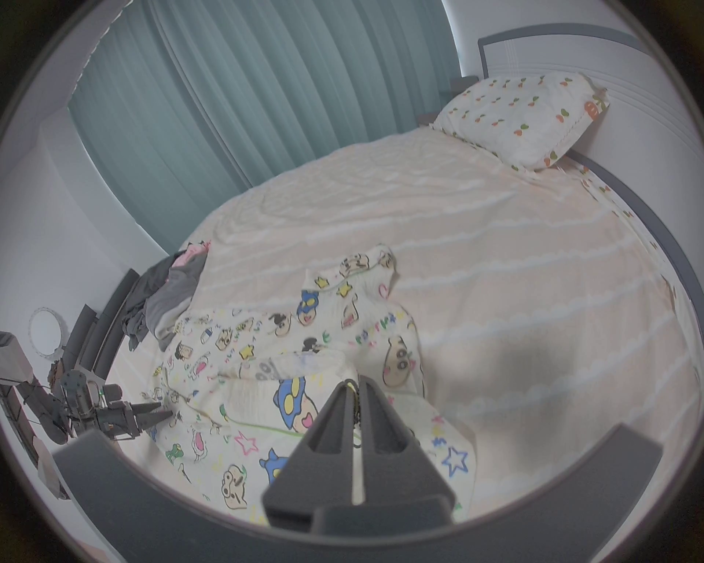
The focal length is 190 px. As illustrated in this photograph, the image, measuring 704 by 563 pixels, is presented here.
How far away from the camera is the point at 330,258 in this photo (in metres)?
0.335

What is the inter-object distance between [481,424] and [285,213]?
643 millimetres

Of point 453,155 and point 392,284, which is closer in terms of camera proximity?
point 392,284

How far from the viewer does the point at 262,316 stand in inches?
11.31

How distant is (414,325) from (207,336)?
14.66 inches

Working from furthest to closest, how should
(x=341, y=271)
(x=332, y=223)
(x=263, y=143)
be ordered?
(x=263, y=143) > (x=332, y=223) > (x=341, y=271)

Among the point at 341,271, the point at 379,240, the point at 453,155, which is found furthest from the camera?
the point at 453,155

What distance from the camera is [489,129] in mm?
378

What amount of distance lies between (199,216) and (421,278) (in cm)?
210.0

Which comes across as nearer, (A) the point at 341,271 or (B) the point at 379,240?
(A) the point at 341,271

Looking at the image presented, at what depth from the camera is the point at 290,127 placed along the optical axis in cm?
102.7

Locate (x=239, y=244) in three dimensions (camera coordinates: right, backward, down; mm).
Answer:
(-351, -540, -116)

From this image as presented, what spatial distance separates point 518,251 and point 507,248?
1.7cm

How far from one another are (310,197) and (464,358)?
1.963ft

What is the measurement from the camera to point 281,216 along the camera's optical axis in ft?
1.785

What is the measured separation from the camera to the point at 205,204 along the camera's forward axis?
55.39 inches

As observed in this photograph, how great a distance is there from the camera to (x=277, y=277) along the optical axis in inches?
13.96

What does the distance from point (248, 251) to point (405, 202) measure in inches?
16.62

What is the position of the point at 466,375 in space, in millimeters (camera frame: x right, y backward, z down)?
(113, -157, 92)

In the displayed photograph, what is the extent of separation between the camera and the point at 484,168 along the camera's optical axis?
36.1cm

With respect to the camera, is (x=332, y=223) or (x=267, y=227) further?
(x=267, y=227)

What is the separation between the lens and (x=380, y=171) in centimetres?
52.4

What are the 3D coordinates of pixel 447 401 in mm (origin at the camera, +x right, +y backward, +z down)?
(91, -150, 114)
